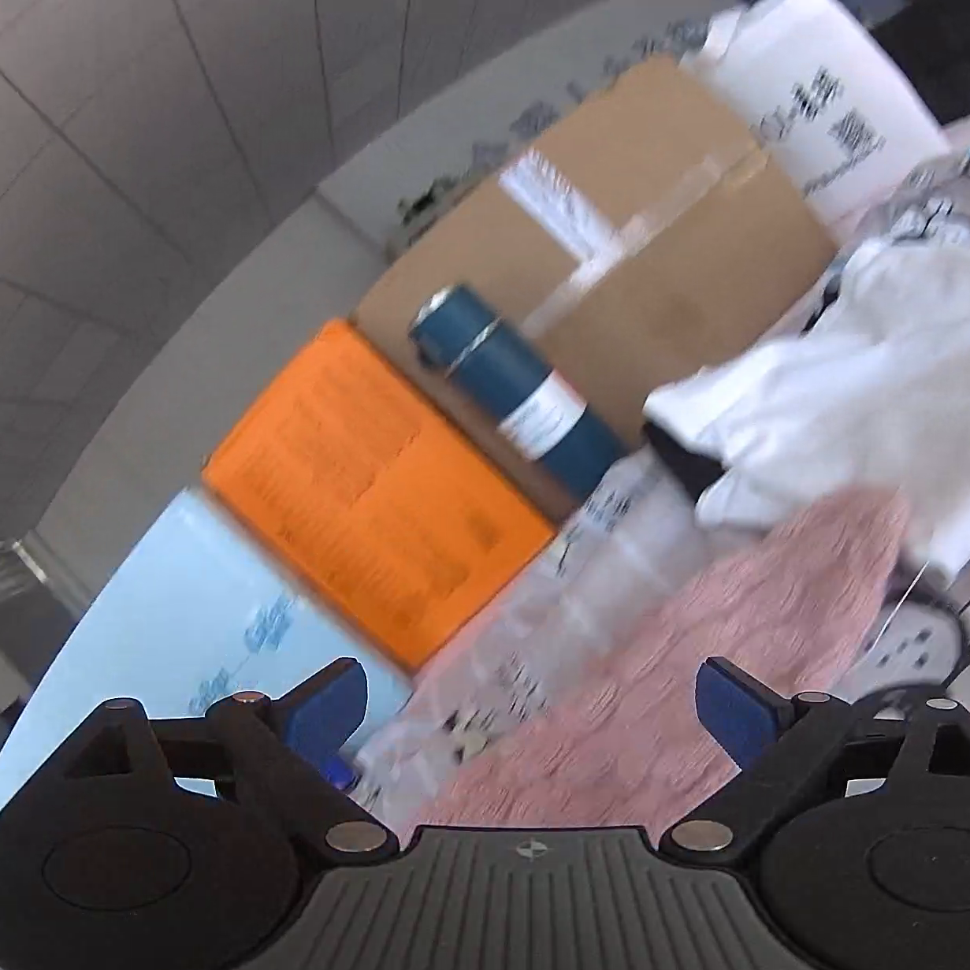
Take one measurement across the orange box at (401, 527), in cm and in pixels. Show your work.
Physical size ≈ 27.9 cm
Opposite edges: (265, 391), (481, 608)
Apparent size = sqrt((481 - 265)^2 + (608 - 391)^2) = 306 px
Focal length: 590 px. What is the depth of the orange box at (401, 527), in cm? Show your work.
Depth = focal length * physical size / apparent size = 590 * 27.9 / 306 = 53.8 cm
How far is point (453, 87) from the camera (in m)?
3.50
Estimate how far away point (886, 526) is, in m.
0.17
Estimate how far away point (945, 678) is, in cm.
13.9
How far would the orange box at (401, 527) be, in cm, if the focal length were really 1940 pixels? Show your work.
Depth = focal length * physical size / apparent size = 1940 * 27.9 / 306 = 176.9 cm
